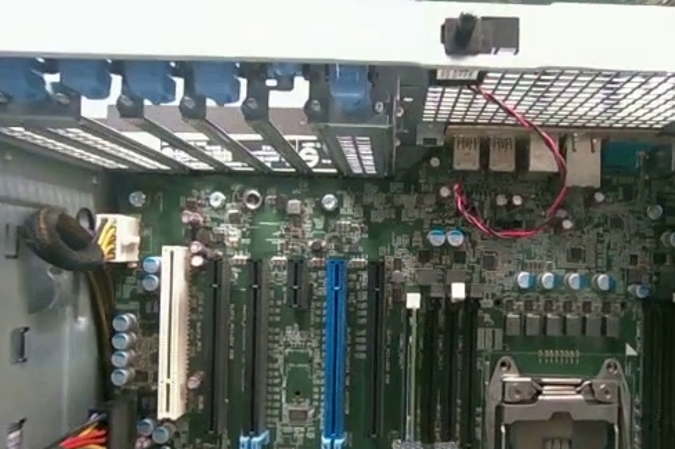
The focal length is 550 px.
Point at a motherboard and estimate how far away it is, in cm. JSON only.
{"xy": [322, 332], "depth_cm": 28.4}
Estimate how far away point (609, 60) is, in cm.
13.7
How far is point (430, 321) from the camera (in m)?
0.28
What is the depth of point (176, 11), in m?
0.14
